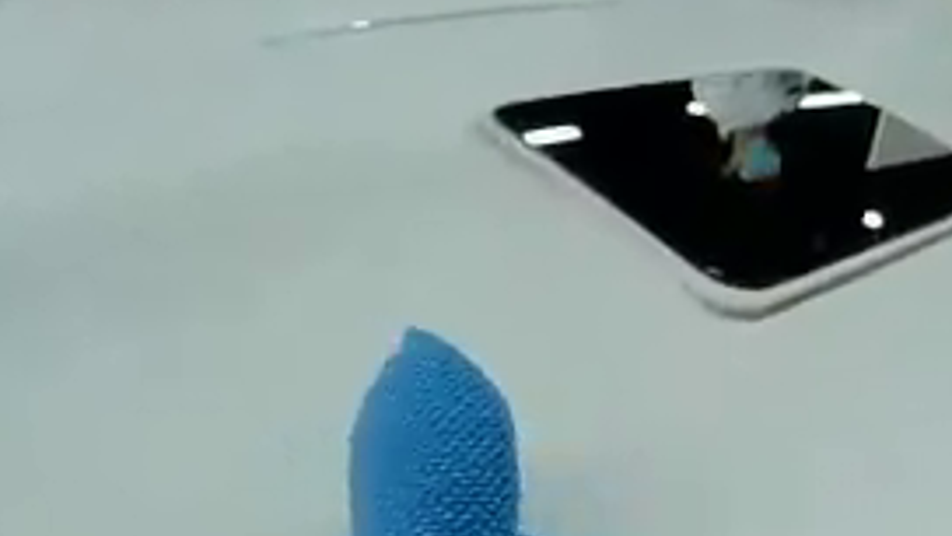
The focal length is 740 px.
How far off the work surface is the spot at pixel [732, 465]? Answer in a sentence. It's 0.000 meters up.
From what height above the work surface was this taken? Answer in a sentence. The camera is at 0.129 meters.
